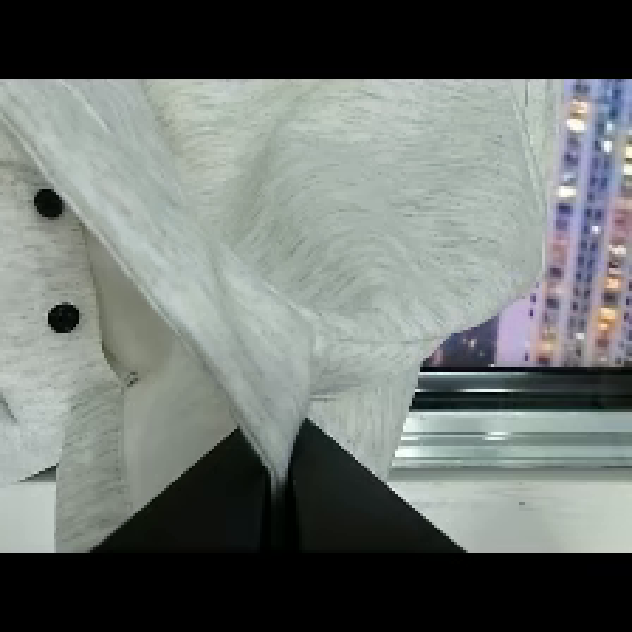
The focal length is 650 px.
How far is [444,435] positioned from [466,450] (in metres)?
0.018

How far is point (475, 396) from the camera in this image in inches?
15.95

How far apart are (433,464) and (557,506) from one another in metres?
0.088

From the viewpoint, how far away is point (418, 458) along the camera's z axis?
1.369ft

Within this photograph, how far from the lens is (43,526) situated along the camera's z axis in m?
0.441

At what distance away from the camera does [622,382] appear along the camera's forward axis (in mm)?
399

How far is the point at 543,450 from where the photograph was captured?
415mm

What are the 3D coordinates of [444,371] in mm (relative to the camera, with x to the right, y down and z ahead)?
(105, 13, 400)

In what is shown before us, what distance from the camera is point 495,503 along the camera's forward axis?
0.426 meters

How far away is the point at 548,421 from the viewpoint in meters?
0.409

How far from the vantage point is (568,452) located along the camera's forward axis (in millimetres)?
415

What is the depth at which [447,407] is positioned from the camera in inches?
16.02

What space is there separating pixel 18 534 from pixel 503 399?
0.335 metres

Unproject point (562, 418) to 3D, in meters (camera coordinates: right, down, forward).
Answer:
(0.182, 0.043, 0.408)

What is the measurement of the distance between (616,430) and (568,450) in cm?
3.1

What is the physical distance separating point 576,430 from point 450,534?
106mm

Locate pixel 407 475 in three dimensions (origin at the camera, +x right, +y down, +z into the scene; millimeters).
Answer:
(87, 81, 421)

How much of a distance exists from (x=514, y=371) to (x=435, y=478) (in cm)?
8.6
